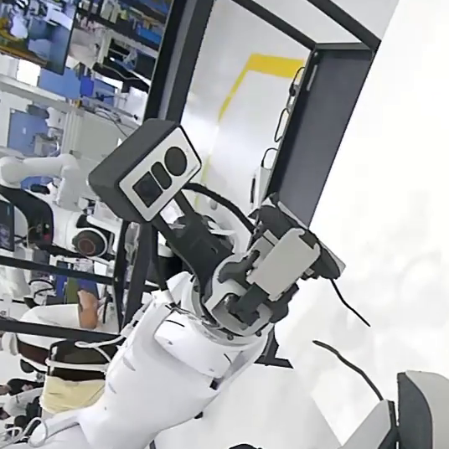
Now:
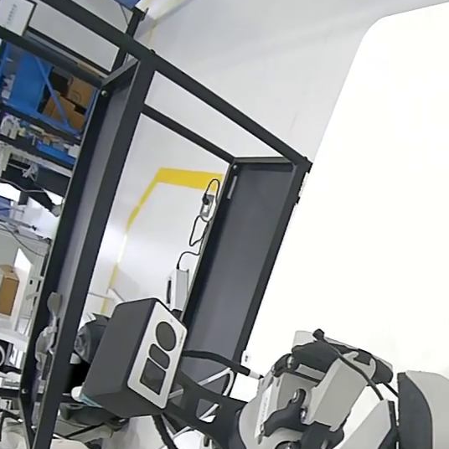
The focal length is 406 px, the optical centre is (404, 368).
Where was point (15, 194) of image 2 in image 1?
[118, 81]
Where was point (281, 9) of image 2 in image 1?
out of view
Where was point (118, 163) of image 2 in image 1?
[193, 51]
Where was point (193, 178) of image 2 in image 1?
[283, 67]
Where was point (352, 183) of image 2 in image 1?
[410, 77]
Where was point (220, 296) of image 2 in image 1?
[293, 196]
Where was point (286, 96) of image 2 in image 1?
out of view
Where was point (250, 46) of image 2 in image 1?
out of view
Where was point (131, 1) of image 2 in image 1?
out of view
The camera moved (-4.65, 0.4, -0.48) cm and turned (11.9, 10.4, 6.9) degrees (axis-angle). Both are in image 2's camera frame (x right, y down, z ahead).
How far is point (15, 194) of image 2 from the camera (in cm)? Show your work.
In image 1: (118, 81)
Lens distortion: too large to triangulate
Depth by eye ~ 311.4 cm
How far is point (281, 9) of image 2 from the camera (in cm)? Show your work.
In image 1: out of view, so can't triangulate
Depth by eye ~ 222.6 cm
